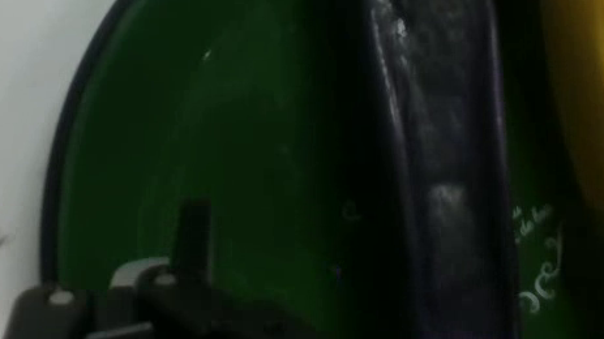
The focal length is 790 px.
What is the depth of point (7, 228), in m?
0.235
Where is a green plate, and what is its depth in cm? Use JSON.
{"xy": [217, 90], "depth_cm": 24.4}
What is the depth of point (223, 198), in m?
0.238
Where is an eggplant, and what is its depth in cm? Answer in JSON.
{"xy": [428, 18], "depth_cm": 21.7}
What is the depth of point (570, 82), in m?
0.212
